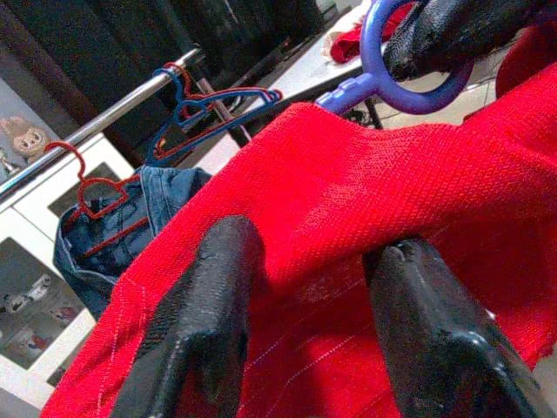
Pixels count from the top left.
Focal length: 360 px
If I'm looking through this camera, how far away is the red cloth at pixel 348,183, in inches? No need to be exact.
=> 4 in
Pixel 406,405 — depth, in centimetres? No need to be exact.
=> 7 cm
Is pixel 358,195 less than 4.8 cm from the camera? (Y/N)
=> N
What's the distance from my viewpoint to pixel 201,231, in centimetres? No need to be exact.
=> 11 cm
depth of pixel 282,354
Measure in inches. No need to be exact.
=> 5 in
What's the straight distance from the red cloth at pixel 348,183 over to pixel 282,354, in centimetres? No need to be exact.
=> 6 cm
